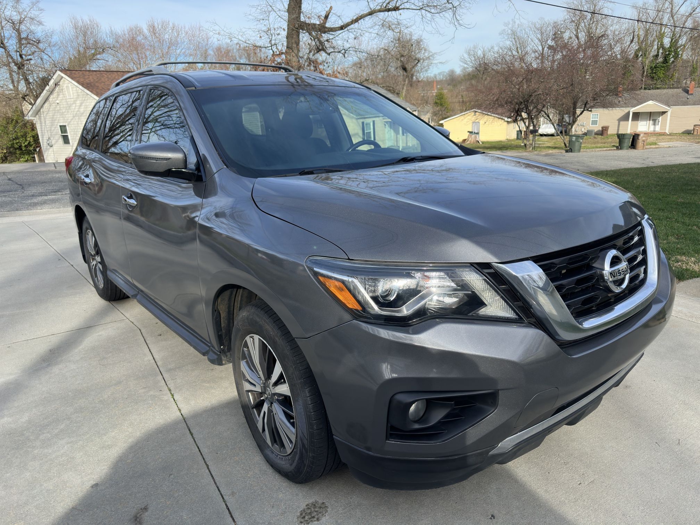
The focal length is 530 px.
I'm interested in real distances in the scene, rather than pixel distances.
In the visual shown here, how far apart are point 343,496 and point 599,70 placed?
3438 centimetres

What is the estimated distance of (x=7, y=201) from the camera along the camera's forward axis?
12875mm

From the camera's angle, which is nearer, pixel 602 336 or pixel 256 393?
pixel 602 336

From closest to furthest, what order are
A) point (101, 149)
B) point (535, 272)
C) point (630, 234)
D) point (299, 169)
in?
point (535, 272)
point (630, 234)
point (299, 169)
point (101, 149)

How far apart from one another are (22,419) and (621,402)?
11.3 ft

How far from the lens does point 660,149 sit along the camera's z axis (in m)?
26.7

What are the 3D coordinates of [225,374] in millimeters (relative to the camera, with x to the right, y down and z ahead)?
(-832, 746, 3545)

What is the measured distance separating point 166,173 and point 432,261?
5.76 feet

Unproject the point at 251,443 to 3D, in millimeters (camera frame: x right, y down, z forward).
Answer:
(-512, 944, 2770)

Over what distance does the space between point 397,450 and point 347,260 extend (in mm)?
677

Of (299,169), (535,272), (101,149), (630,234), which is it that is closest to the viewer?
(535,272)

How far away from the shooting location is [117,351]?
396 cm

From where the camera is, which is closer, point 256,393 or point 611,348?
point 611,348

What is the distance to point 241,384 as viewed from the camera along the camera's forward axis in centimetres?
270

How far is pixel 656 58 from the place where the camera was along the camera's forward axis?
64.8 metres

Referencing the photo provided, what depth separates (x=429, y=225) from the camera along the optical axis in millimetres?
1903

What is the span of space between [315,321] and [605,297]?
1.12m

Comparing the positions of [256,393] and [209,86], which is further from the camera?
[209,86]

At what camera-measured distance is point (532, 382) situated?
1771mm

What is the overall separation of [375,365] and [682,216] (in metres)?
7.73

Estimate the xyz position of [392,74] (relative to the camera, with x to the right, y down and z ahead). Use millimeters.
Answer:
(4661, -20737, 58781)

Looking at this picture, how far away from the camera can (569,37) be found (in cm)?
3475

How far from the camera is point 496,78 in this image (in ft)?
111
